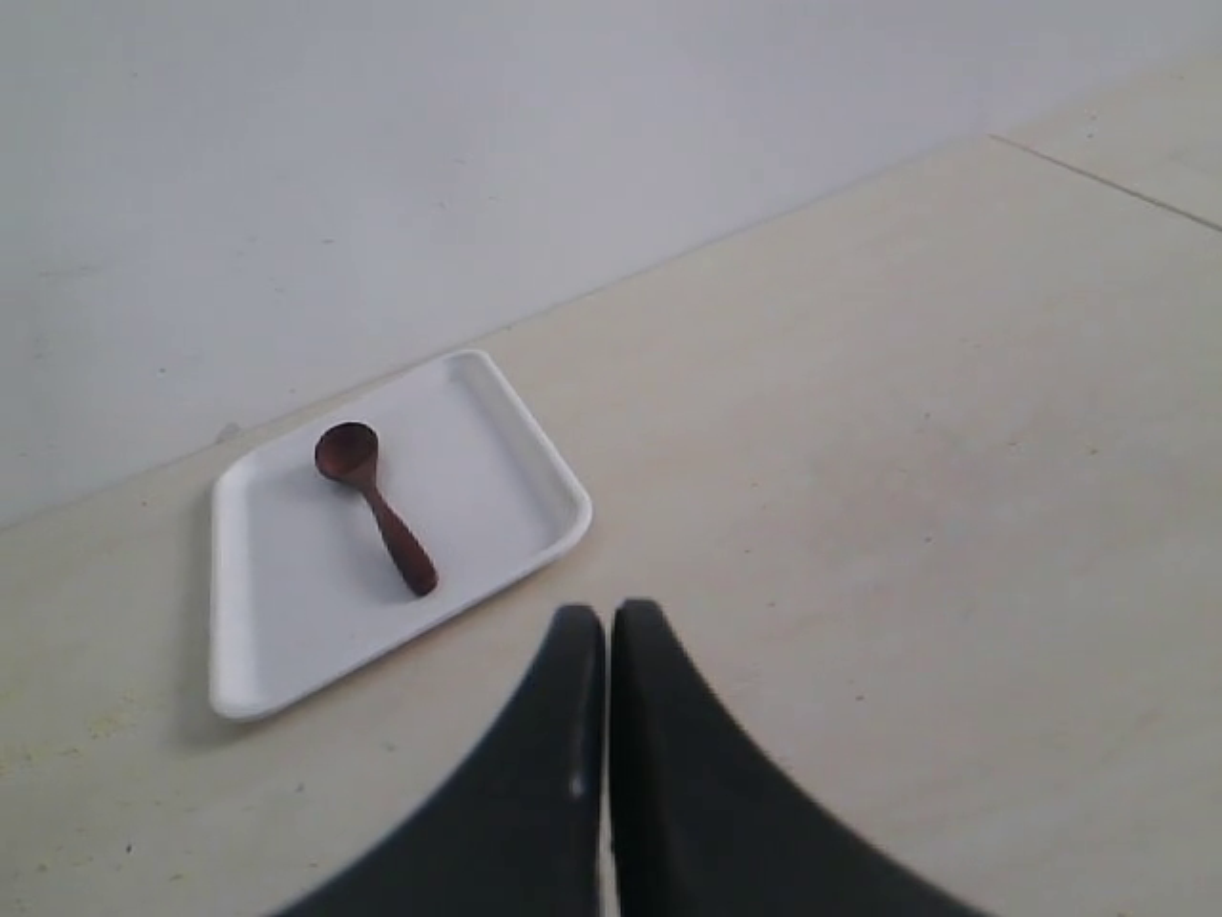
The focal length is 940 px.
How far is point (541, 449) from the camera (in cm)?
52.2
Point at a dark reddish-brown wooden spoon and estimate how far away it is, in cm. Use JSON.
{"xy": [346, 453], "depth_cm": 59.1}
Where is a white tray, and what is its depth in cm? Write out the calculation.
Position in the image: (312, 600)
Endpoints: (213, 608), (543, 432)
Span in pixels = sqrt((543 - 213)**2 + (608 - 432)**2) = 374 px
True span ~ 19.7 cm
Depth = focal length * true span / span in pixels = 940 * 19.7 / 374 = 49.5 cm
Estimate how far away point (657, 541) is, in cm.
43.7
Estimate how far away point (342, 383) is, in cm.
69.2
